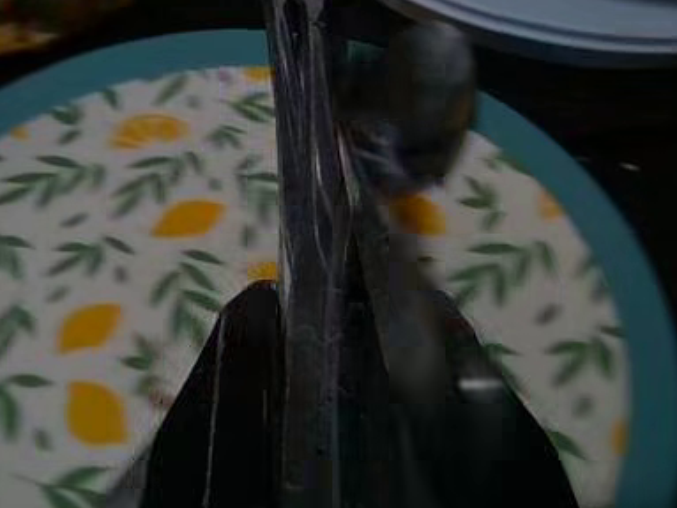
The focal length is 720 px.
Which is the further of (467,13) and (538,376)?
(467,13)

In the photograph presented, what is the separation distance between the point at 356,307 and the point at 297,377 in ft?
0.04

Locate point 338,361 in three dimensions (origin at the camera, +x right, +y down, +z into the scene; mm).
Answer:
(0, 13, 90)

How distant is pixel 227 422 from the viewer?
0.08 m

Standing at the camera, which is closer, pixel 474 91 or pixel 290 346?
pixel 290 346

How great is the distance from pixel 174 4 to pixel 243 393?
250 mm

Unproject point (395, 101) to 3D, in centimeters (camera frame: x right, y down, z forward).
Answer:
(1.6, -4.4, 20.5)

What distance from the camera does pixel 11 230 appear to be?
0.624 ft

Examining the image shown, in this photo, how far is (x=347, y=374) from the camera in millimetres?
89

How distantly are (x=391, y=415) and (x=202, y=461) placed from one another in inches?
0.79

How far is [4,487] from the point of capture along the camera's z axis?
148 millimetres

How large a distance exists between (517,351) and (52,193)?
0.13 meters

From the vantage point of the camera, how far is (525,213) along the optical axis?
200 millimetres

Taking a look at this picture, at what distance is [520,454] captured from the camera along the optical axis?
0.235 feet

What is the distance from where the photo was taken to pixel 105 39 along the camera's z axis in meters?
0.27

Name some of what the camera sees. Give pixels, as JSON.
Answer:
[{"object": "cutlery", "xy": [304, 135]}]

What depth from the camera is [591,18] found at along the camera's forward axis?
0.903ft
